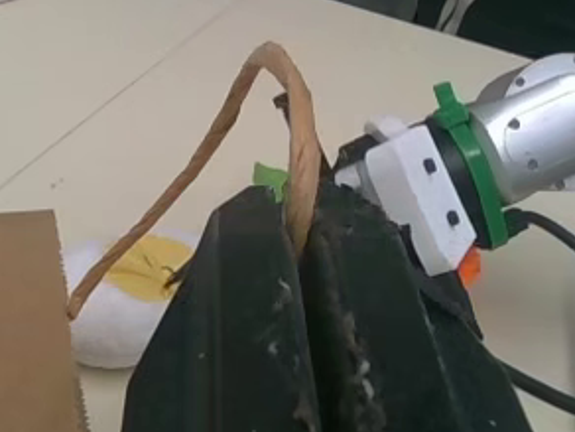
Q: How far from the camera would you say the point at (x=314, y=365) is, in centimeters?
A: Approximately 7.0 cm.
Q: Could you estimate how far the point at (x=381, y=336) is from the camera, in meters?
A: Approximately 0.065 m.
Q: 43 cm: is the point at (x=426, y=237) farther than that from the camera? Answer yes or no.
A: No.
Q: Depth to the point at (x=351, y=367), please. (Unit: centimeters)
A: Approximately 6.3 cm.
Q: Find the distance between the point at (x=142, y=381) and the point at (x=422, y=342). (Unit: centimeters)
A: Approximately 2.4 cm.
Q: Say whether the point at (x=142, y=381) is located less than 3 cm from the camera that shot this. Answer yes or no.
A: No.
